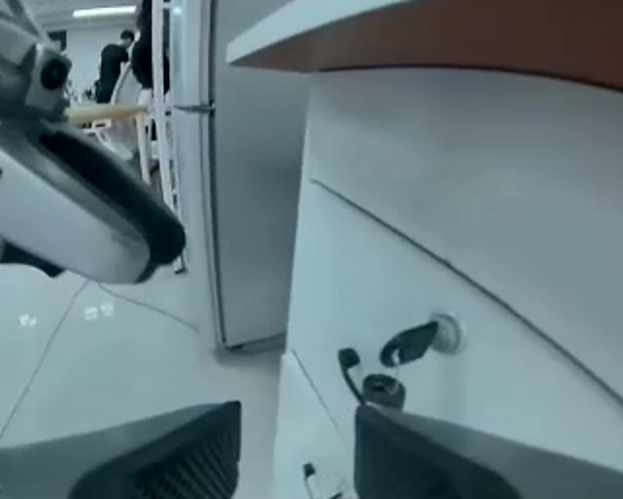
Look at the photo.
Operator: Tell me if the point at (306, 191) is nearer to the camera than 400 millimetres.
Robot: yep
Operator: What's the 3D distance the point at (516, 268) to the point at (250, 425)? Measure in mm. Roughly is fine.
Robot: 754 millimetres
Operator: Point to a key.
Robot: (415, 340)
